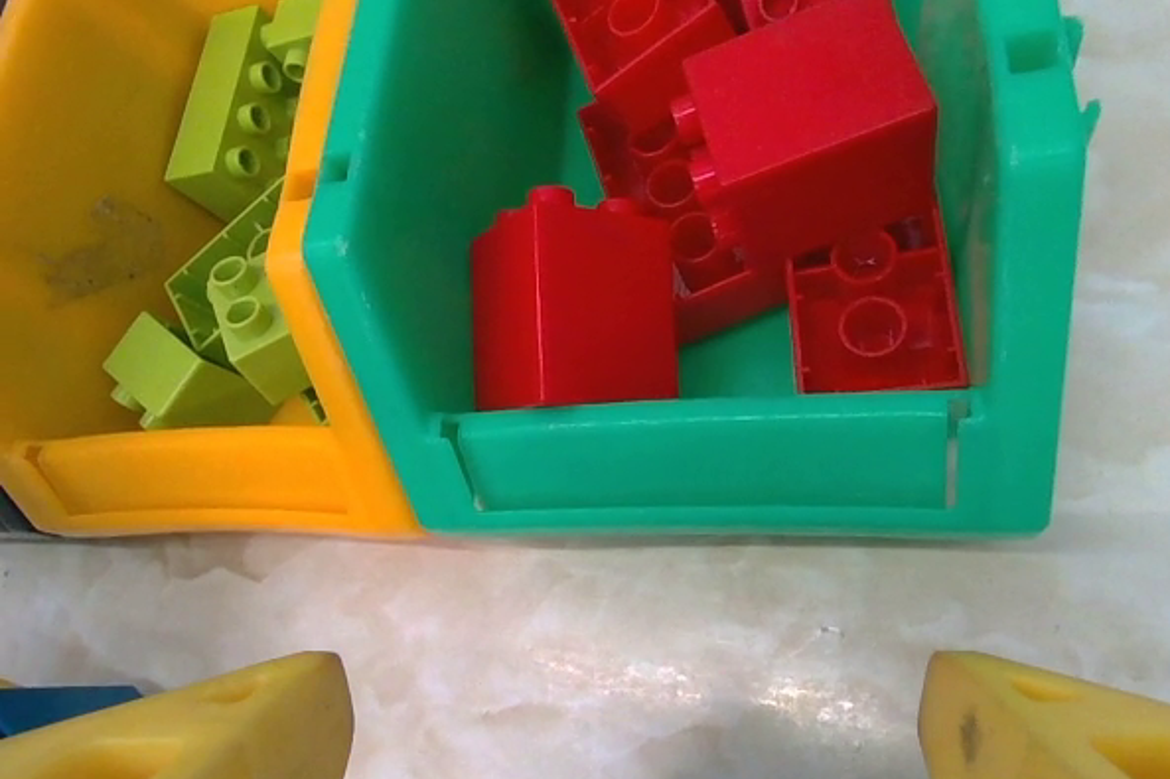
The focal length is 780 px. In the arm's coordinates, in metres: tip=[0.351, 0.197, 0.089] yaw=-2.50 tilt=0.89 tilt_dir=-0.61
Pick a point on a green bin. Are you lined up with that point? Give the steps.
Green bin: at (691, 460)
Where the gripper would land if it went straight down: (770, 696)
Offset right in the picture ≈ -0.003 m
Offset up in the picture ≈ 0.041 m
Picture right, in the arm's axes = (cos(yaw), sin(yaw)) = (cos(-2.50), sin(-2.50)) = (-0.801, -0.598)
Picture up, in the arm's axes = (-sin(yaw), cos(yaw)) = (0.598, -0.801)
Move = offset right × picture right + offset up × picture up = -0.003 × (-0.801, -0.598) + 0.041 × (0.598, -0.801) = (0.027, -0.031) m
New position = tip + move = (0.351, 0.197) + (0.027, -0.031) = (0.378, 0.166) m
Distance to move = √(0.027² + (-0.031)²) = 0.041 m
Lined up (within 0.02 m)? 0.041 ≥ 0.02, so no
